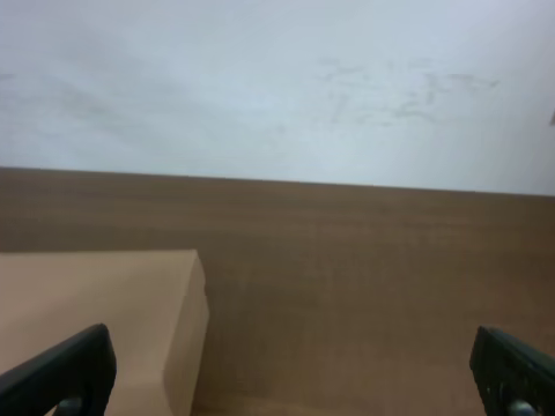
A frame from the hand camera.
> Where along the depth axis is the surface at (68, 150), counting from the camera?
approximately 68.7 centimeters
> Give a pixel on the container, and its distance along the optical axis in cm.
(67, 306), 31.7 centimeters
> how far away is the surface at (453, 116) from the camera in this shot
approximately 55.5 centimeters
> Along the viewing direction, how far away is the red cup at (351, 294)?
There isn't a red cup in this view.
